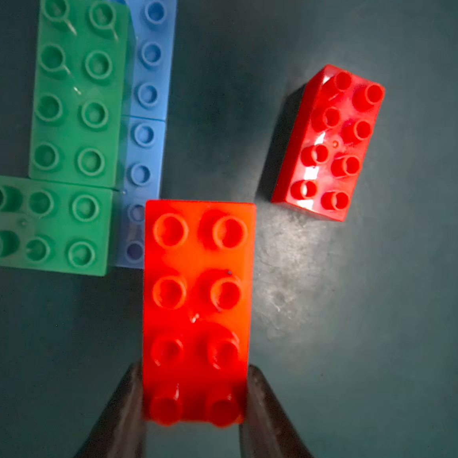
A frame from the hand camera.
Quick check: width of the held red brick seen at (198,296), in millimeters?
About 31 mm.

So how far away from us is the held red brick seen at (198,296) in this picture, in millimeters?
About 76 mm.

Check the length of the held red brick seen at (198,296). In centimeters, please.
Estimated 5.9 cm.

